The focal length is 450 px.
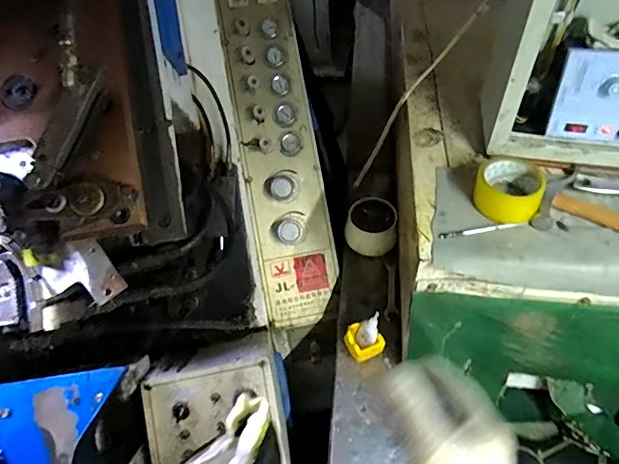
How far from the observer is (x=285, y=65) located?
101.7cm

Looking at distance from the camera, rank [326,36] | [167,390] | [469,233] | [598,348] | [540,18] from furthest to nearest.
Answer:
[326,36], [167,390], [598,348], [469,233], [540,18]

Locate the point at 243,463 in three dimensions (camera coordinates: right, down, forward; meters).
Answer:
(-0.054, 0.189, 0.394)

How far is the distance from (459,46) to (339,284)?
57.1 cm

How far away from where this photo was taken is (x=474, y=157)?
2.469ft

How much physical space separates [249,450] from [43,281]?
1.283ft

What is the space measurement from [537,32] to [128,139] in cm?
54.5

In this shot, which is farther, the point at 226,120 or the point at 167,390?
the point at 226,120

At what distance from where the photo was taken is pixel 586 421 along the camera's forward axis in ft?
2.69

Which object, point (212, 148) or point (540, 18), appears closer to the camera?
point (540, 18)

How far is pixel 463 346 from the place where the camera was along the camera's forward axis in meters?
0.78

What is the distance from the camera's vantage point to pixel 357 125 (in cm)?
152.5

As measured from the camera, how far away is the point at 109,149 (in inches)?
21.65

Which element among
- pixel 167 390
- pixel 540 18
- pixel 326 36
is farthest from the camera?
pixel 326 36

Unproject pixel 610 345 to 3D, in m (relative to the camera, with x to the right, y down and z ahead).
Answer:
(0.460, 0.171, 0.710)

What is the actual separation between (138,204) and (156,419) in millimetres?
428

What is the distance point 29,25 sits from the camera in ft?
1.74

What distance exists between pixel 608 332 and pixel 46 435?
86.4cm

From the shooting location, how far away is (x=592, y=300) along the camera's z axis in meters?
0.64

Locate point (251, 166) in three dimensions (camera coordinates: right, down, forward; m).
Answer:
(-0.134, -0.152, 1.028)

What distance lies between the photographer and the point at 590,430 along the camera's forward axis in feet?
2.67
